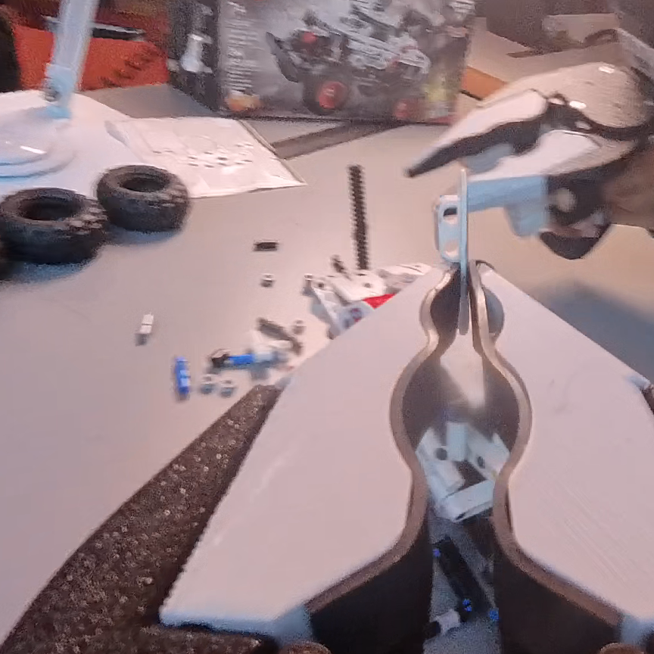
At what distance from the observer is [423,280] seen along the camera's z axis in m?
0.123

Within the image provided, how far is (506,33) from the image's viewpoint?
101.6 cm

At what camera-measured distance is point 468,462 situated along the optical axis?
22.1 cm

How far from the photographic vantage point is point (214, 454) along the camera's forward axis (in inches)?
3.56

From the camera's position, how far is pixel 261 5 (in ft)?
1.836

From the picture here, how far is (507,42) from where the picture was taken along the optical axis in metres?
0.979

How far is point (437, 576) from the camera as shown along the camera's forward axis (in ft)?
0.822

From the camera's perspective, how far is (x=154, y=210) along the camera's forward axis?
0.422m

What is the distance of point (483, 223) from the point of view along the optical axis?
0.516 m
